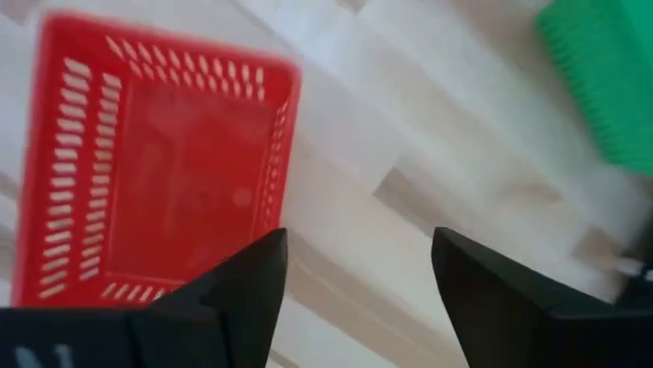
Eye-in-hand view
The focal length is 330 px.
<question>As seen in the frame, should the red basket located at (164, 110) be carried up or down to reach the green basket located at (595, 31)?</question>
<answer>Up</answer>
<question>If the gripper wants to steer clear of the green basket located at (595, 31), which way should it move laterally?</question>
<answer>Left</answer>
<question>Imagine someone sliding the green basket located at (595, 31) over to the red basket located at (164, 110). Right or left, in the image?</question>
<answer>Left</answer>
